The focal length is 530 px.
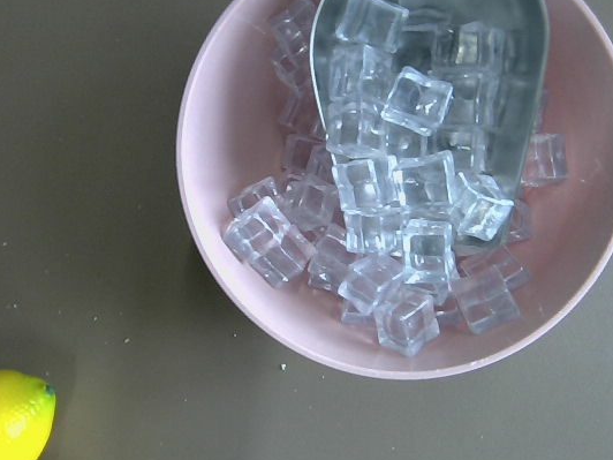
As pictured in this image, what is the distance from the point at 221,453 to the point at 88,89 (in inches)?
9.51

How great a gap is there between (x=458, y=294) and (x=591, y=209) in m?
0.07

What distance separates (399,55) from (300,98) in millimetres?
68

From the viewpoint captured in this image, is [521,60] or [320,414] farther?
[320,414]

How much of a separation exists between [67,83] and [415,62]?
21.9 cm

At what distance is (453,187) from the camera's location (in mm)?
232

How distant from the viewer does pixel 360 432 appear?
330mm

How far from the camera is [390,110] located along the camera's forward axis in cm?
23.8

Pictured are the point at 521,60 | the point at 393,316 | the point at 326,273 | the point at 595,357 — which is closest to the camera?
the point at 521,60

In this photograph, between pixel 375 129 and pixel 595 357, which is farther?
pixel 595 357

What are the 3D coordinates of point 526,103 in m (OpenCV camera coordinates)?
(0.095, -0.055, 0.231)

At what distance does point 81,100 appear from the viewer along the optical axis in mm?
332

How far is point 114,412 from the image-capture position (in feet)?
1.10

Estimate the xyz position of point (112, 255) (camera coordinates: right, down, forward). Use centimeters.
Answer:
(-12.1, 1.6, 33.3)

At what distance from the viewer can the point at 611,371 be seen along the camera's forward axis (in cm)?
32.5

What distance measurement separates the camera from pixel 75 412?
1.098 ft

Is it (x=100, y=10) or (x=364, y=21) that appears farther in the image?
(x=100, y=10)

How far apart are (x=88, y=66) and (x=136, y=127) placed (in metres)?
0.05

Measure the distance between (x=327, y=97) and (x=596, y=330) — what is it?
22.3 cm

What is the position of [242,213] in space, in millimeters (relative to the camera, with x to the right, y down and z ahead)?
(-32, -8, 268)

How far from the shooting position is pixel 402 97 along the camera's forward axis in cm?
23.5

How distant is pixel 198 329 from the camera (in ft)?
1.09

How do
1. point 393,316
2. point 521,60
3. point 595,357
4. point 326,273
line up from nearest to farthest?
point 521,60 < point 393,316 < point 326,273 < point 595,357
